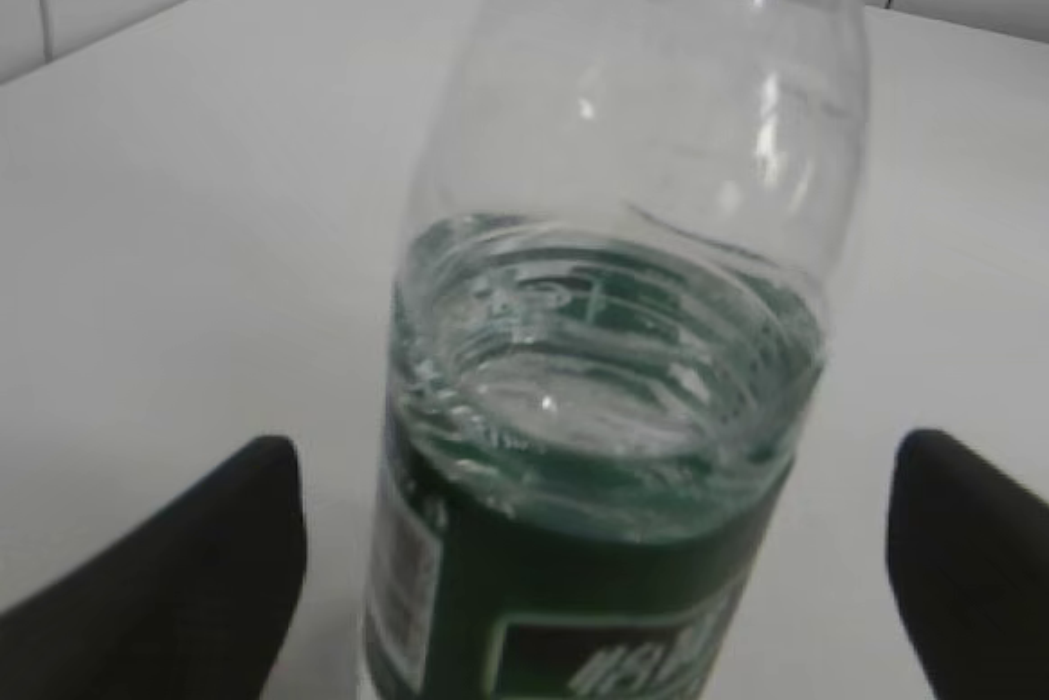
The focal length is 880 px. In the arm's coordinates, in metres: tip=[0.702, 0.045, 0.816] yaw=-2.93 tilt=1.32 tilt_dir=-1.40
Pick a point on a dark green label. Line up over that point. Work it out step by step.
Dark green label: pixel (595, 610)
Where the gripper would land: (597, 499)
Gap right in the picture ~ 0.000 m
Gap up in the picture ~ -0.015 m
Picture right, in the arm's axes = (cos(yaw), sin(yaw)) = (cos(-2.93), sin(-2.93)) = (-0.978, -0.210)
Picture up, in the arm's axes = (-sin(yaw), cos(yaw)) = (0.210, -0.978)
Move = gap right * picture right + gap up * picture up = 0.000 * (-0.978, -0.210) + (-0.015) * (0.210, -0.978) = (-0.003, 0.015) m
New position = tip + move = (0.702, 0.045) + (-0.003, 0.015) = (0.699, 0.060) m
Length of the move = sqrt((-0.003)**2 + 0.015**2) = 0.015 m
Lined up already (within 0.02 m)? 0.015 < 0.02, so yes
